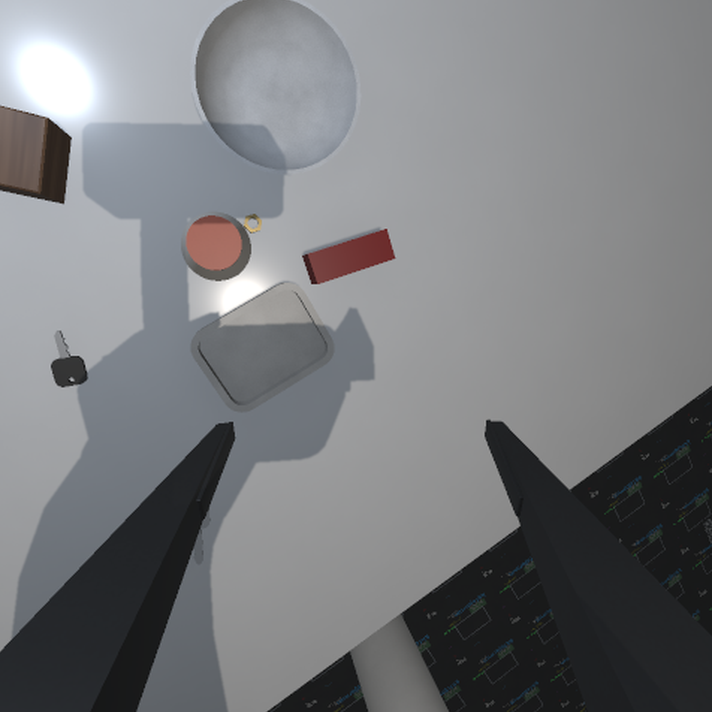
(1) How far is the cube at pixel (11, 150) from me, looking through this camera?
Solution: approximately 30.0 centimeters
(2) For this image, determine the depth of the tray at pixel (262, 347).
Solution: approximately 39.8 centimeters
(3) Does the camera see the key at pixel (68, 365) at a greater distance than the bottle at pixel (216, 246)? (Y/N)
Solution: Y
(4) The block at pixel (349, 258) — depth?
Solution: approximately 37.3 centimeters
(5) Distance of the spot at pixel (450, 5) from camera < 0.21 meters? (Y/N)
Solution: N
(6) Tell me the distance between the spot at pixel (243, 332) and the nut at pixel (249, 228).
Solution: approximately 8.3 centimeters
